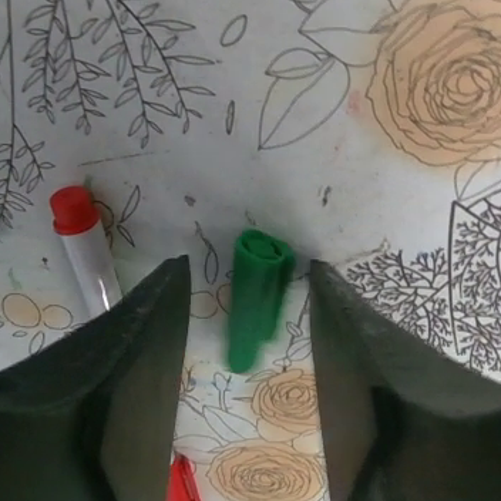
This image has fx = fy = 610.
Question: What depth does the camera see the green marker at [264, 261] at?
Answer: approximately 14.4 cm

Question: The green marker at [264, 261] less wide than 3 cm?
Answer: yes

